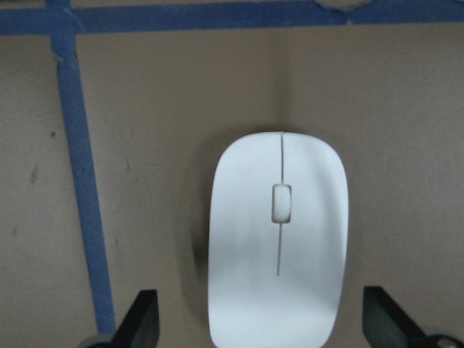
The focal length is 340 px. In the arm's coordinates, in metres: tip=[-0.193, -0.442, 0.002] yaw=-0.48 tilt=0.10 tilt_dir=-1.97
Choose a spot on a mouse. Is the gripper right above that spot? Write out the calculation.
Mouse: pixel (279, 209)
Spot straight below the gripper: (258, 295)
Offset right in the picture ≈ 0.007 m
Offset up in the picture ≈ 0.048 m
Picture right, in the arm's axes = (cos(yaw), sin(yaw)) = (cos(-0.48), sin(-0.48)) = (0.887, -0.462)
Picture up, in the arm's axes = (-sin(yaw), cos(yaw)) = (0.462, 0.887)
Move = offset right × picture right + offset up × picture up = 0.007 × (0.887, -0.462) + 0.048 × (0.462, 0.887) = (0.028, 0.039) m
New position = tip + move = (-0.193, -0.442) + (0.028, 0.039) = (-0.165, -0.403) m
Length of the move = √(0.028² + 0.039²) = 0.048 m
Lined up (within 0.02 m)? 0.048 ≥ 0.02, so no
